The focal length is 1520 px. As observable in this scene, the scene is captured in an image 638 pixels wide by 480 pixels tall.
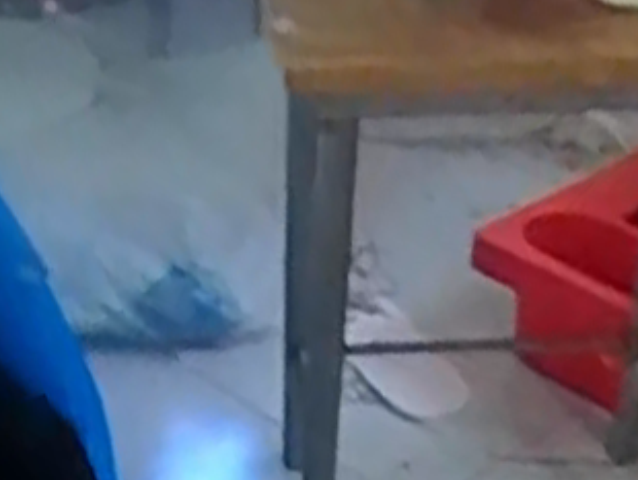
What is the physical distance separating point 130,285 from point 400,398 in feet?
1.676

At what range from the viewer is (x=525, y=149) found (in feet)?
6.728

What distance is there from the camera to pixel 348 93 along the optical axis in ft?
3.195

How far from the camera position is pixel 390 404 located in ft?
4.748

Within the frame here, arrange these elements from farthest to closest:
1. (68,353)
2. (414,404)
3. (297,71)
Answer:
(414,404) > (68,353) > (297,71)

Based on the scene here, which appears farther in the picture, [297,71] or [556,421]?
[556,421]

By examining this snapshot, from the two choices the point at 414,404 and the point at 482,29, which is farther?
the point at 414,404

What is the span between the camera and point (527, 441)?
1.476 metres

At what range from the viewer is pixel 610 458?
4.645 ft

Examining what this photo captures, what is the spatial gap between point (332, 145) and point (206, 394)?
23.64 inches

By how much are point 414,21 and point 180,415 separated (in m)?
0.658

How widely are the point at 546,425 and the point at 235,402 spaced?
31.7 centimetres

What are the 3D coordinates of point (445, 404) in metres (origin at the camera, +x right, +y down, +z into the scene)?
(0.122, 0.158, 1.463)

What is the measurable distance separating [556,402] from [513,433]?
0.170 ft

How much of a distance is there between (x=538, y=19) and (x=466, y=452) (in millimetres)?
561

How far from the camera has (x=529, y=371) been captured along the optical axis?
148.5cm

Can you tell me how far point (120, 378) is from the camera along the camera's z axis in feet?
5.132

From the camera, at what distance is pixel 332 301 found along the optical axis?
1.039 meters

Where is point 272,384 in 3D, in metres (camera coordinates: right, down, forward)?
(-0.048, 0.150, 1.584)

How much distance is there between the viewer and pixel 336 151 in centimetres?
104.2

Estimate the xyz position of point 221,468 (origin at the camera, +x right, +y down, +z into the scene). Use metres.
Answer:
(-0.093, 0.217, 1.436)

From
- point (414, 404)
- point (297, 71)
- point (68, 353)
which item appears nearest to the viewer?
point (297, 71)

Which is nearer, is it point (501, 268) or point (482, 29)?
point (482, 29)
